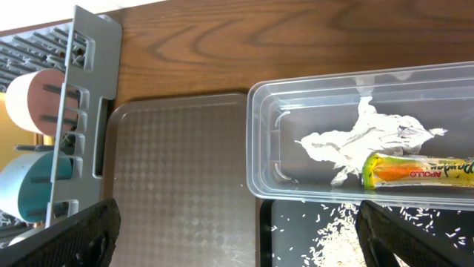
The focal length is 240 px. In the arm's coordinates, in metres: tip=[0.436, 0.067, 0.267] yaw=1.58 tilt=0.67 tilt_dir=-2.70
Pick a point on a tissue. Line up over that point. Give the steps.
Tissue: at (389, 134)
Where the gripper would land: (286, 191)
Gap right in the picture ~ 0.120 m
Gap up in the picture ~ 0.068 m
Picture right, in the arm's axes = (cos(yaw), sin(yaw)) = (cos(1.58), sin(1.58)) = (-0.009, 1.000)
Picture up, in the arm's axes = (-sin(yaw), cos(yaw)) = (-1.000, -0.009)
Move = gap right * picture right + gap up * picture up = 0.120 * (-0.009, 1.000) + 0.068 * (-1.000, -0.009) = (-0.069, 0.119) m
Goal = tip + move = (0.436, 0.067) + (-0.069, 0.119) = (0.367, 0.186) m
Length of the move = sqrt((-0.069)**2 + 0.119**2) = 0.138 m
Lined up already (within 0.02 m)? 0.138 >= 0.02, so no
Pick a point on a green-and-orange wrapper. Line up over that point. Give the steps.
Green-and-orange wrapper: at (390, 170)
Where the gripper would land: (286, 191)
Gap right in the picture ~ 0.116 m
Gap up in the picture ~ 0.023 m
Picture right, in the arm's axes = (cos(yaw), sin(yaw)) = (cos(1.58), sin(1.58)) = (-0.009, 1.000)
Picture up, in the arm's axes = (-sin(yaw), cos(yaw)) = (-1.000, -0.009)
Move = gap right * picture right + gap up * picture up = 0.116 * (-0.009, 1.000) + 0.023 * (-1.000, -0.009) = (-0.024, 0.116) m
Goal = tip + move = (0.436, 0.067) + (-0.024, 0.116) = (0.412, 0.183) m
Length of the move = sqrt((-0.024)**2 + 0.116**2) = 0.118 m
Lined up already (within 0.02 m)? 0.118 >= 0.02, so no
